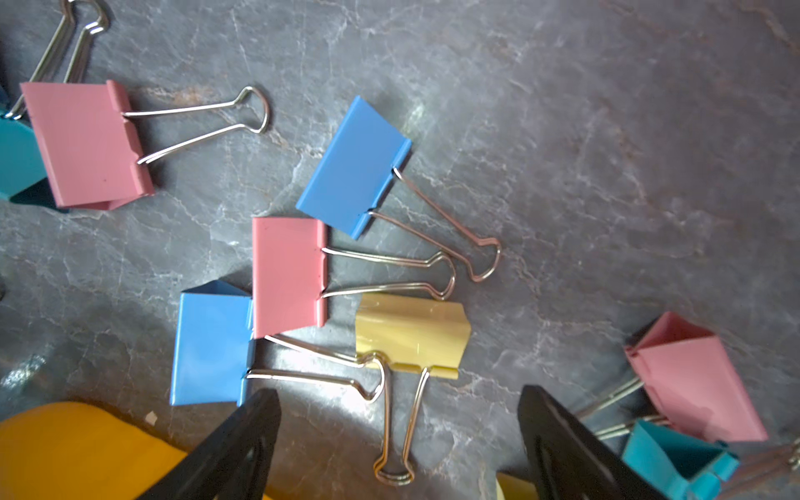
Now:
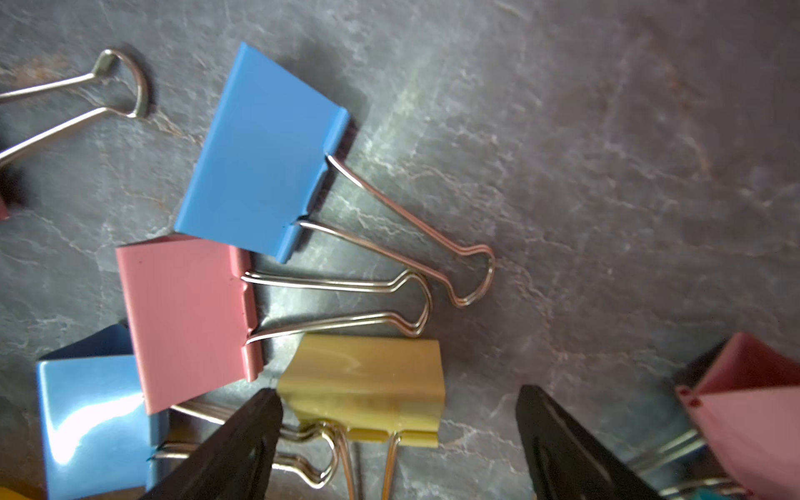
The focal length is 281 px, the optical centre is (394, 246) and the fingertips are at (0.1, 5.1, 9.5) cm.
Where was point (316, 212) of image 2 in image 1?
[379, 207]
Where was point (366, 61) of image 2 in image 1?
[422, 109]
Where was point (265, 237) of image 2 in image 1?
[348, 220]
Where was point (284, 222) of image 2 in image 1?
[360, 212]
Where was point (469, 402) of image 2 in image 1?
[477, 355]
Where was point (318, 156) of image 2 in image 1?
[387, 169]
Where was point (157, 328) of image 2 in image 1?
[268, 277]
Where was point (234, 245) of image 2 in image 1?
[325, 225]
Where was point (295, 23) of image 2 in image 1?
[376, 81]
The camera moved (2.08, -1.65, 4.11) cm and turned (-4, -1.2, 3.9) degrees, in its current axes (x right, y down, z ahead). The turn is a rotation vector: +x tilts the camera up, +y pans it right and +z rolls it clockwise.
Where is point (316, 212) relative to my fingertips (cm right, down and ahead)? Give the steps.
Match in image 1: (379, 207)
Lens distortion: small
Without the rotation = (379, 207) rotated by (4, 1.2, -3.9) degrees = (381, 188)
Parallax in x = 381 - 316 = 65 px
Pixels from centre = 381 - 394 = -13 px
Depth = (focal length · move right - pixels from centre · move ahead) / parallax = (281 · 2.08 - (-13) · 4.11) / 65 = (584.48 - (-53.43)) / 65 = 637.91 / 65 = 9.8 cm
Right of the camera = (x - centre x) · depth / focal length = (316 - 394) · 9.8 / 281 = -2.7 cm
Down from the camera = (y - centre y) · depth / focal length = (212 - 246) · 9.8 / 281 = -1.2 cm
Offset = (right, down, depth) - fingertips = (-2.7, -1.2, 9.8) - (0.1, 5.1, 9.5) = (-2.8, -6.3, 0.3) cm
Would closing now pinch that exact spot? no
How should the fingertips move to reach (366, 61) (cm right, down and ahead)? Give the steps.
Match in image 1: (422, 109)
Lens distortion: small
Without the rotation = (422, 109) rotated by (4, 1.2, -3.9) degrees = (419, 82)
Parallax in x = 419 - 366 = 53 px
Pixels from centre = 419 - 394 = 25 px
Depth = (focal length · move right - pixels from centre · move ahead) / parallax = (281 · 2.08 - 25 · 4.11) / 53 = (584.48 - 102.75) / 53 = 481.73 / 53 = 9.1 cm
Right of the camera ≈ -0.9 cm
Down from the camera ≈ -5.6 cm
Offset = (right, down, depth) - fingertips = (-0.9, -5.6, 9.1) - (0.1, 5.1, 9.5) = (-1.0, -10.7, -0.4) cm
Would closing now pinch that exact spot? no
